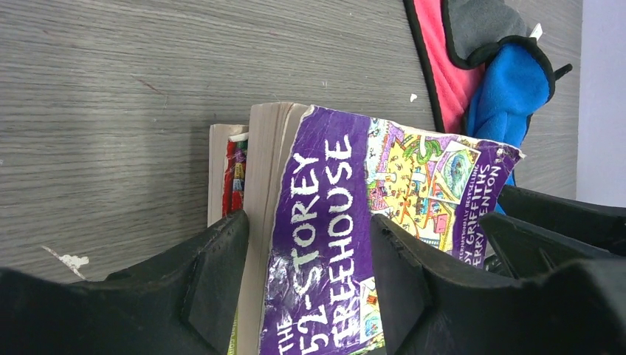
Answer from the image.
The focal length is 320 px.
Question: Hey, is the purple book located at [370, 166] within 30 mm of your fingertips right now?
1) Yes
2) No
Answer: 2)

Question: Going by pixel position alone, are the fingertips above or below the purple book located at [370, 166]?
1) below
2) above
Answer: 1)

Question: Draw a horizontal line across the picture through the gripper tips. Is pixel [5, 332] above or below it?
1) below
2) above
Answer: 1)

